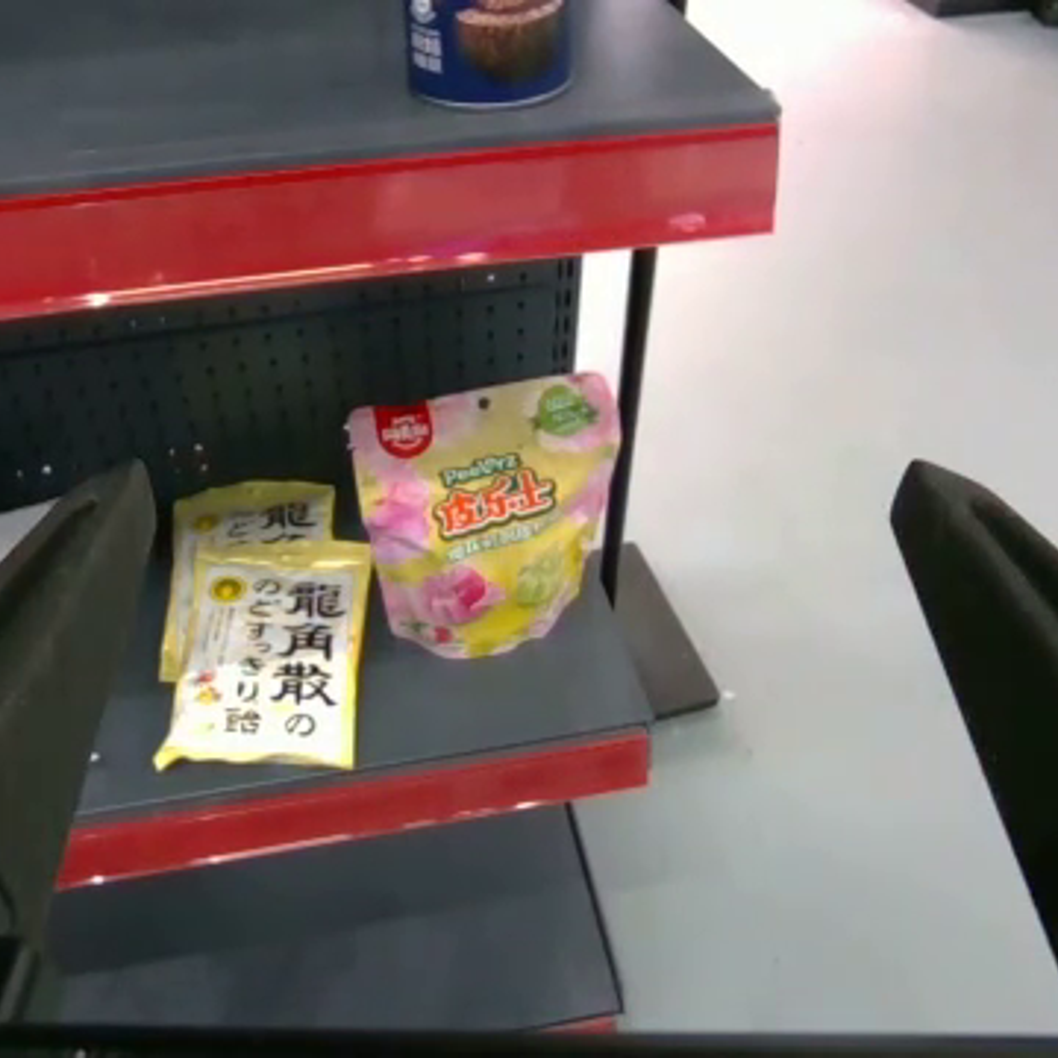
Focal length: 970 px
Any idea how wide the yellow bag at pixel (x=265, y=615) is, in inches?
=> About 4.9 in.
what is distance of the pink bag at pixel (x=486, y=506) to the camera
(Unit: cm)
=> Maybe 65.5 cm.
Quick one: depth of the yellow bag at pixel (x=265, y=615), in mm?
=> The camera is 727 mm from the yellow bag at pixel (x=265, y=615).
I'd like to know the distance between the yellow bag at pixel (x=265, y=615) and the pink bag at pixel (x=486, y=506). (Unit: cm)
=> My estimate is 19.4 cm.
